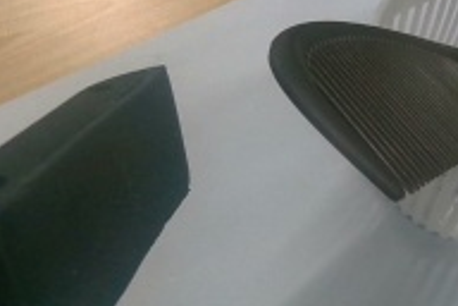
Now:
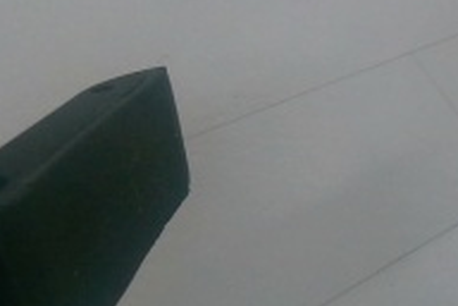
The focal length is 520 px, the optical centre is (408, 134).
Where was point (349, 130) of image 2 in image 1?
out of view
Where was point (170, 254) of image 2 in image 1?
out of view
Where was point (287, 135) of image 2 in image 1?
out of view
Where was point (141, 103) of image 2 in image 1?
on the gripper
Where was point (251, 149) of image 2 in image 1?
out of view
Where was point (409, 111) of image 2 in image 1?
out of view
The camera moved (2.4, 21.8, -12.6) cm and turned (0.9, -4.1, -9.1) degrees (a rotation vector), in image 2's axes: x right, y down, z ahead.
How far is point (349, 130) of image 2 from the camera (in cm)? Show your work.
Match in image 1: out of view, so can't triangulate
Depth ≈ 24.7 cm
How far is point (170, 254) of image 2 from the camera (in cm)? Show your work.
Match in image 1: out of view, so can't triangulate
Depth ≈ 19.8 cm
